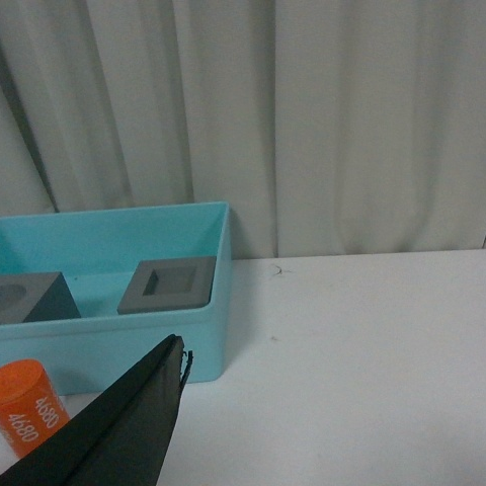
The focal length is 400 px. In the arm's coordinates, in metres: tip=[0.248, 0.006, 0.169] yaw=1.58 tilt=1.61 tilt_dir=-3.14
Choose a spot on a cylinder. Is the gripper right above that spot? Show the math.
Cylinder: pixel (22, 406)
Going straight down, the gripper lands: below the image
Offset right in the image ≈ -0.232 m
Offset up in the image ≈ 0.143 m
Image right, in the arm's axes = (cos(yaw), sin(yaw)) = (cos(1.58), sin(1.58)) = (-0.009, 1.000)
Image up, in the arm's axes = (-sin(yaw), cos(yaw)) = (-1.000, -0.009)
Move = offset right × image right + offset up × image up = -0.232 × (-0.009, 1.000) + 0.143 × (-1.000, -0.009) = (-0.141, -0.233) m
Goal = tip + move = (0.248, 0.006) + (-0.141, -0.233) = (0.107, -0.227) m
Distance to move = √((-0.141)² + (-0.233)²) = 0.272 m
Lined up (within 0.02 m)? 0.272 ≥ 0.02, so no
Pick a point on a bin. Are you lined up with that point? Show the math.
Bin: pixel (211, 295)
Going straight down, the gripper lands: below the image
Offset right in the image ≈ -0.096 m
Offset up in the image ≈ 0.242 m
Image right, in the arm's axes = (cos(yaw), sin(yaw)) = (cos(1.58), sin(1.58)) = (-0.009, 1.000)
Image up, in the arm's axes = (-sin(yaw), cos(yaw)) = (-1.000, -0.009)
Move = offset right × image right + offset up × image up = -0.096 × (-0.009, 1.000) + 0.242 × (-1.000, -0.009) = (-0.241, -0.098) m
Goal = tip + move = (0.248, 0.006) + (-0.241, -0.098) = (0.007, -0.092) m
Distance to move = √((-0.241)² + (-0.098)²) = 0.260 m
Lined up (within 0.02 m)? 0.260 ≥ 0.02, so no
